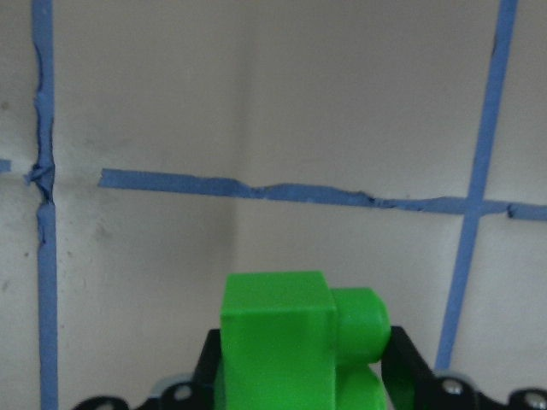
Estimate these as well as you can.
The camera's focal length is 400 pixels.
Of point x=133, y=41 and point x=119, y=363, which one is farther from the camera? point x=119, y=363
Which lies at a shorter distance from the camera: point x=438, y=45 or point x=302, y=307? point x=302, y=307
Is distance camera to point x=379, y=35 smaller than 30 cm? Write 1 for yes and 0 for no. 1
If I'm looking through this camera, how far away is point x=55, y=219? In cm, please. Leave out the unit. 21.6
